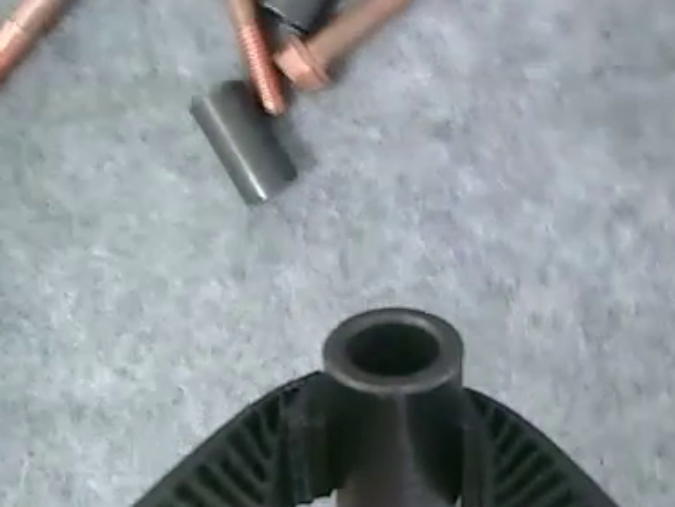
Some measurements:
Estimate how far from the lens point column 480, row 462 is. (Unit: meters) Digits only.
0.116
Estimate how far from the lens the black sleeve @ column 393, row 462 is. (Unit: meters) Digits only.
0.119
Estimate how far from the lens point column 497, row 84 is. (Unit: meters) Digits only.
0.252
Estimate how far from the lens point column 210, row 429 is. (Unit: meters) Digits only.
0.274
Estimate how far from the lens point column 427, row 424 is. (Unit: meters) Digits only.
0.117
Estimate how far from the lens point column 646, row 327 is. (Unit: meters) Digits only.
0.256
